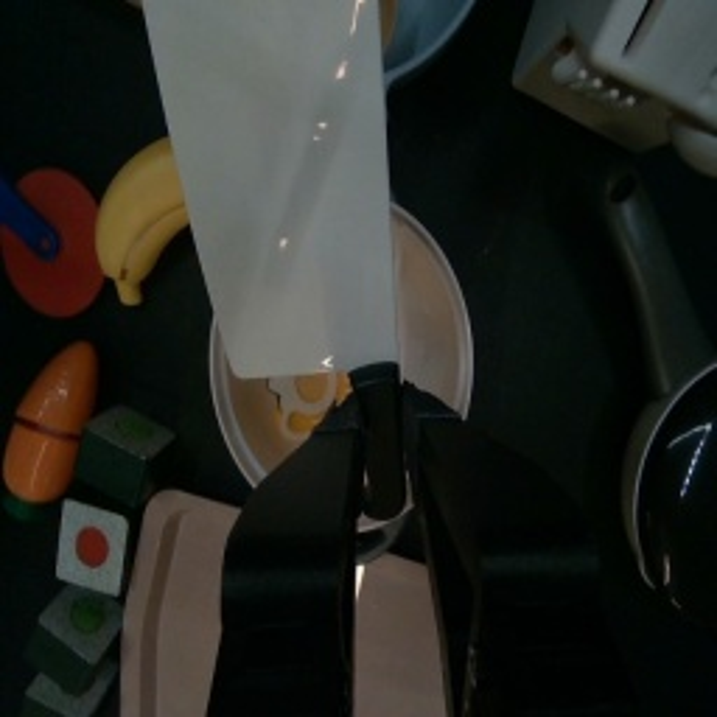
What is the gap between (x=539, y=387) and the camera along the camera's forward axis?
240 millimetres

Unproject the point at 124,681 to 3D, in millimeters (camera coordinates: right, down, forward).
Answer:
(-144, 149, 268)

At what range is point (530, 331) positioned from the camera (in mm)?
236

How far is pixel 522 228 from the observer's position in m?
0.229

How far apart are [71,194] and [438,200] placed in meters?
0.195

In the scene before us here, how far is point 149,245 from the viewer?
217 mm

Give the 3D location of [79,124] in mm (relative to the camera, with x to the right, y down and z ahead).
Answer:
(-148, -94, 231)

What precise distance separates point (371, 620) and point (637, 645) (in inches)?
6.23

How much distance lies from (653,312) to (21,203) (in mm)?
325

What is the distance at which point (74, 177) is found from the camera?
0.761ft

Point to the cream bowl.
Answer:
[427,331]

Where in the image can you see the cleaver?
(273, 183)

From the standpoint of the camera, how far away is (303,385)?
217 mm

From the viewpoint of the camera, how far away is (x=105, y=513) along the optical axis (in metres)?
0.241

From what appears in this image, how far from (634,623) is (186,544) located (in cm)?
26.9

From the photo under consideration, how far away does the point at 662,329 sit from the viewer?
0.216m
